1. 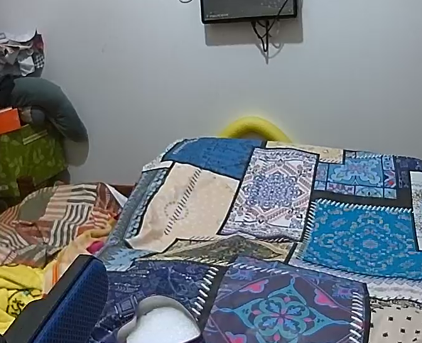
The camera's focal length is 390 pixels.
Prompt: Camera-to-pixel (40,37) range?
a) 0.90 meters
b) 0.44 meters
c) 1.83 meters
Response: c

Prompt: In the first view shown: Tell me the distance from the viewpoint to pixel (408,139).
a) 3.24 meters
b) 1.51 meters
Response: b

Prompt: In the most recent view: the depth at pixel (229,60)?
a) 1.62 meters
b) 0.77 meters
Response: a

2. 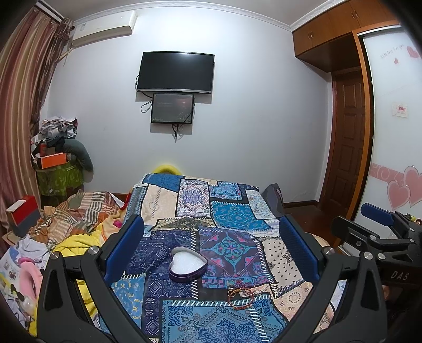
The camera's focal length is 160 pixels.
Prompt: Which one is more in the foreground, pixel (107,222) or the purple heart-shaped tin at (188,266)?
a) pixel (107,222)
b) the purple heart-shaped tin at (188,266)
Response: b

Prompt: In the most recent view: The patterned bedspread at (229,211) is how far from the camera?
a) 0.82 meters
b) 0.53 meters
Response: a

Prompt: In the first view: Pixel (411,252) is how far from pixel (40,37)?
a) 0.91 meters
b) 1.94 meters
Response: b

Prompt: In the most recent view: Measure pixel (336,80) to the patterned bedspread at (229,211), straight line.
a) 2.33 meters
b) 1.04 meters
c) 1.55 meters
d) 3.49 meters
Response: a

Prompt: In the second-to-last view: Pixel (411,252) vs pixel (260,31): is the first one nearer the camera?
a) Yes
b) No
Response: a

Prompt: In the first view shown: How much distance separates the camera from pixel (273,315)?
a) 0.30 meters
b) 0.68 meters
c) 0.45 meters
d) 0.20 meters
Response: c

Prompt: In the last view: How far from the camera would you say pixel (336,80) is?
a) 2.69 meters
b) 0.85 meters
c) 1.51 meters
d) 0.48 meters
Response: c

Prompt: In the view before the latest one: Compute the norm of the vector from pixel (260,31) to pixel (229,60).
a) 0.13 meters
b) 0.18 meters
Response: b

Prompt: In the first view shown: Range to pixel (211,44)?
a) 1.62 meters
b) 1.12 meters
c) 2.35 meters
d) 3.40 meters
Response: a

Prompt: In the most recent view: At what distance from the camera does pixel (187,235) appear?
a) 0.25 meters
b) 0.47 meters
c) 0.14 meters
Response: b

